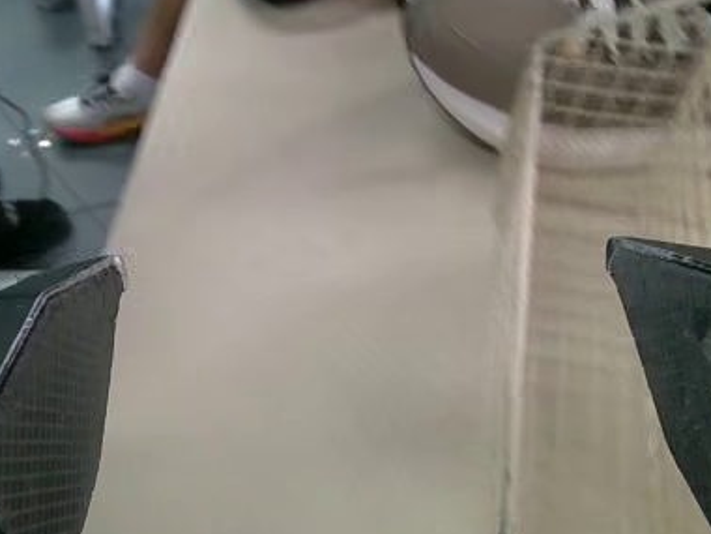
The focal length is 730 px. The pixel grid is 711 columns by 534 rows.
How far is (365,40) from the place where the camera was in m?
0.451

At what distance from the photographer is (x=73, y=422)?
8.1 centimetres

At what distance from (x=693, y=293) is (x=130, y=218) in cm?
32.3

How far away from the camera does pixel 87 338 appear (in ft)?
0.285

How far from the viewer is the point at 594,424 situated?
315 millimetres

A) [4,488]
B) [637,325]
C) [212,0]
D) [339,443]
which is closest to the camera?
[4,488]

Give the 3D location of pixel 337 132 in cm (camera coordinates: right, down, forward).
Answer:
(-1.1, -7.5, 40.5)

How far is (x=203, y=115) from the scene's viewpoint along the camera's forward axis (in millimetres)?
410

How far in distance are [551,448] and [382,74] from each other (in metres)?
0.237

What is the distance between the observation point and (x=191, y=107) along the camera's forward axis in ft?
1.359

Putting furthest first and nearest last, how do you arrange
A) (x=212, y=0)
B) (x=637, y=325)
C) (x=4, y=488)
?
1. (x=212, y=0)
2. (x=637, y=325)
3. (x=4, y=488)

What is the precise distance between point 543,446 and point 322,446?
0.092 metres

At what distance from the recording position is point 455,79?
0.364 m

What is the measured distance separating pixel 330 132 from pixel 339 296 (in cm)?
10.8

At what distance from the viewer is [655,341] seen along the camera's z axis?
9.3cm

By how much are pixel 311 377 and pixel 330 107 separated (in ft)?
0.554

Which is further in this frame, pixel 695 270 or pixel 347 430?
pixel 347 430

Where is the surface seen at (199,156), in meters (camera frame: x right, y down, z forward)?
(-0.085, -0.060, 0.392)

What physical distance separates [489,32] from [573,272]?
123mm

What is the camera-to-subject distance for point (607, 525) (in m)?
0.291

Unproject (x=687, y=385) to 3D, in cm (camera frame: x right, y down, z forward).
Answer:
(3.8, 1.3, 8.5)

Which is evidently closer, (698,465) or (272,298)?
(698,465)

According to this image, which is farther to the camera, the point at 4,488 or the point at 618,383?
the point at 618,383
